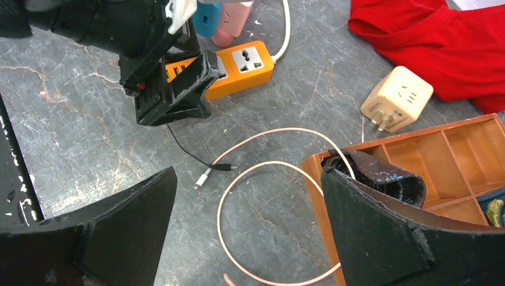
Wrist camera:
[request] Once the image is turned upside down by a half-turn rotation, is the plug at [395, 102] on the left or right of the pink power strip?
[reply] Left
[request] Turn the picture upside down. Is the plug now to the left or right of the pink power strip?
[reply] Left
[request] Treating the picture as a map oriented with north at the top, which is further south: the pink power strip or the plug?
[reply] The plug
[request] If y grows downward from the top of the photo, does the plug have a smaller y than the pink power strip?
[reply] No
